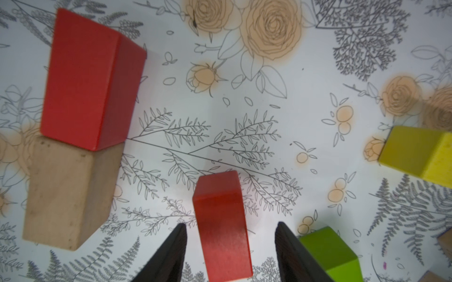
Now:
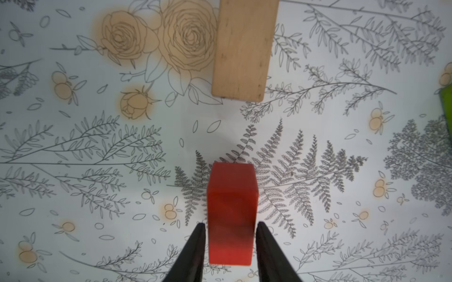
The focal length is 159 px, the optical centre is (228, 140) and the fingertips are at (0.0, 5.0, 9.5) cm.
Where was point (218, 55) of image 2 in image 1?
[28, 211]
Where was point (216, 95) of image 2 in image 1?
[27, 241]
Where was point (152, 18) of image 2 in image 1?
[12, 136]
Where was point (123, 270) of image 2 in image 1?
out of view
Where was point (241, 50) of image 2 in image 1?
[51, 210]
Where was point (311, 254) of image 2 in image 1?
out of view
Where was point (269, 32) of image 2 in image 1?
[79, 200]
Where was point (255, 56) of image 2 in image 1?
[65, 217]
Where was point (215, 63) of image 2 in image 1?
[25, 216]
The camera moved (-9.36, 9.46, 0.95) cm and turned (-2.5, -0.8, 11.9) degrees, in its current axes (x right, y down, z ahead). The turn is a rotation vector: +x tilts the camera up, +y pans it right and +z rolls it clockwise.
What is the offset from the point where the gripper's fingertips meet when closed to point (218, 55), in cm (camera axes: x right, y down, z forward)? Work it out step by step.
Same point in image 1: (28, 211)
Lens distortion: small
With the camera's turn undone = (28, 211) rotated by (2.5, 0.8, -11.9) degrees = (55, 239)
Disparity in y = 239 - 55 = 184 px
Pixels from centre = 239 - 140 = 99 px
Depth = (focal length * move down - pixels from centre * move ahead) / disparity = (159 * 9.46 - 99 * 0.95) / 184 = (1504.14 - 94.05) / 184 = 1410.09 / 184 = 7.7 cm
Right of the camera ≈ -0.5 cm
Down from the camera ≈ -3.8 cm
Offset = (right, down, depth) - fingertips = (-0.5, -3.8, 7.7) - (0.0, 5.0, 9.5) = (-0.5, -8.8, -1.8) cm
Is that point where the fingertips would close? no
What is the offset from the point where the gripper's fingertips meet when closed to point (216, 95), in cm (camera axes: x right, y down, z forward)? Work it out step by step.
Same point in image 1: (27, 241)
Lens distortion: small
With the camera's turn undone = (27, 241) rotated by (2.5, 0.8, -11.9) degrees = (62, 267)
Disparity in y = 267 - 95 = 172 px
Pixels from centre = 267 - 140 = 127 px
Depth = (focal length * move down - pixels from centre * move ahead) / disparity = (159 * 9.46 - 127 * 0.95) / 172 = (1504.14 - 120.65) / 172 = 1383.49 / 172 = 8.0 cm
Right of the camera ≈ -0.6 cm
Down from the camera ≈ -2.1 cm
Offset = (right, down, depth) - fingertips = (-0.6, -2.1, 8.0) - (0.0, 5.0, 9.5) = (-0.6, -7.1, -1.5) cm
Is that point where the fingertips would close? no
